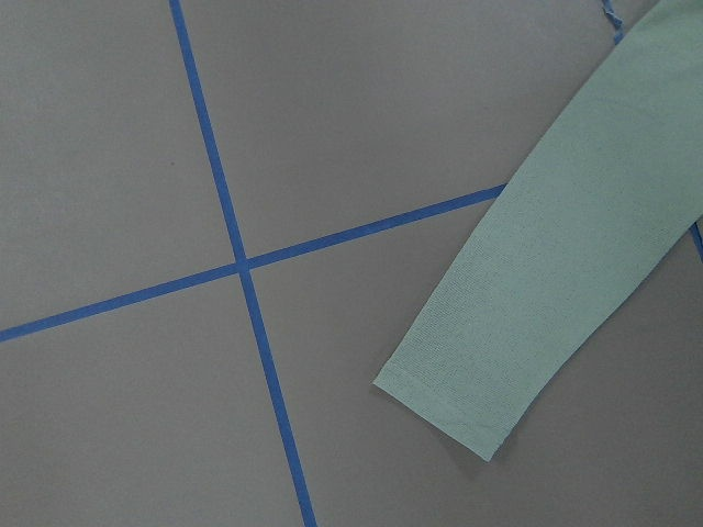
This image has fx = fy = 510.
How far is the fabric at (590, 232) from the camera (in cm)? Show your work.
Real span: about 14.4 cm
Endpoints: (515, 174), (645, 276)
Span in the image = sqrt((645 - 515)^2 + (276 - 174)^2) = 165 px
Depth = focal length * real span / span in the image = 510 * 14.4 / 165 = 44.5 cm
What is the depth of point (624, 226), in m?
0.45
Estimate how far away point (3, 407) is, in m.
0.45
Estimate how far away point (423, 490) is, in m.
0.43
